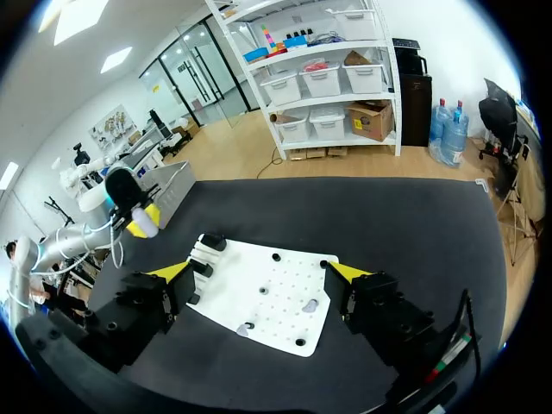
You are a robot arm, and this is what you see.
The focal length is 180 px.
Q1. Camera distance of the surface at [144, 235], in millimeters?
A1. 242 mm.

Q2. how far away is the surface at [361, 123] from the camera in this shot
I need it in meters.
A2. 1.261 m.

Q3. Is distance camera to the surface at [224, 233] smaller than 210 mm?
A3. No.

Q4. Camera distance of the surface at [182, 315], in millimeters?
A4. 274 mm.

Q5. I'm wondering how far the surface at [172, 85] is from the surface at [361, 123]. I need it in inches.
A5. 165.4 in.

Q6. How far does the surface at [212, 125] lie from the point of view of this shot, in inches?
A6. 147.0 in.

